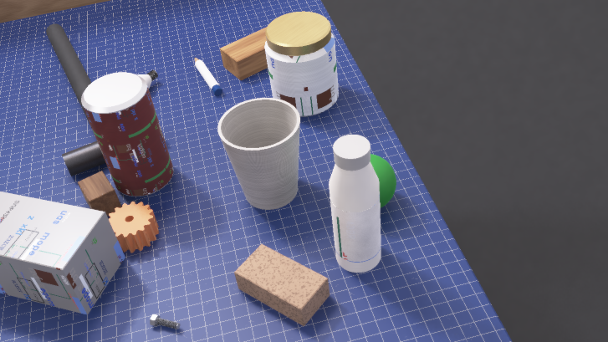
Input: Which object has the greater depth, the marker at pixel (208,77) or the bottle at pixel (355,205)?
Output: the marker
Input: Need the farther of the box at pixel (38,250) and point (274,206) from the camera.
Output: point (274,206)
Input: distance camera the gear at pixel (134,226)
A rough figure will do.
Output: 648 mm
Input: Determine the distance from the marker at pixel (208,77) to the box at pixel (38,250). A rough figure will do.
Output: 350 mm
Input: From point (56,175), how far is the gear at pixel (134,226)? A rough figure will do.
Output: 165 mm
